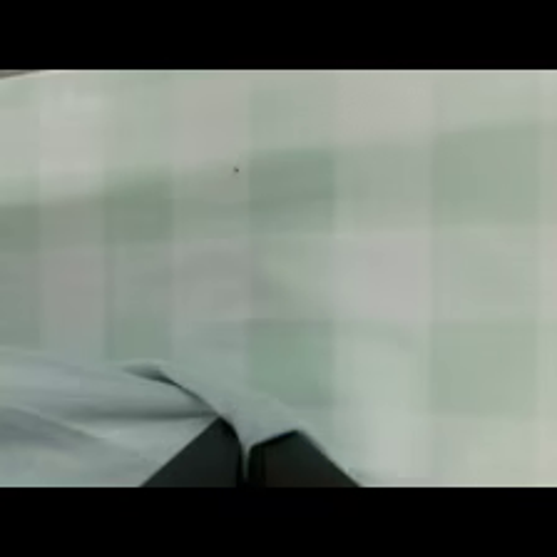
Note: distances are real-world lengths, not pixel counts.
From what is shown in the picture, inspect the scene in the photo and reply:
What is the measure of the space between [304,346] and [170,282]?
72 millimetres

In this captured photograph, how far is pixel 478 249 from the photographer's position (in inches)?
8.73

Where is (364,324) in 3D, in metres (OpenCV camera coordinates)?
(0.051, 0.006, 0.239)

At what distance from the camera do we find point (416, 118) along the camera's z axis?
0.228 meters

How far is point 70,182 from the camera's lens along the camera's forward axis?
28.3 cm

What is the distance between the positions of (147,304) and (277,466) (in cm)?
14.9

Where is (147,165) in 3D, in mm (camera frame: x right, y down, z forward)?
(-45, -69, 272)

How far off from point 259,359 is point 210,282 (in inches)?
1.67

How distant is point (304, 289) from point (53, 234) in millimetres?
135

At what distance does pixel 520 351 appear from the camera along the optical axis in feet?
0.716

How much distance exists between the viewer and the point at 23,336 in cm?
30.2

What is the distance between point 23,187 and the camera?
29.3 centimetres

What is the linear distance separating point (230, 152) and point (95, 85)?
0.265ft

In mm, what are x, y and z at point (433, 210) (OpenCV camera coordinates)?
(76, -40, 227)

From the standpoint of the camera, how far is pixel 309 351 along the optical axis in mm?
248

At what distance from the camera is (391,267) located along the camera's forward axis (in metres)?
0.234

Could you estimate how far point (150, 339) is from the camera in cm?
27.6

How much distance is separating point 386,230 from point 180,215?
0.095 m
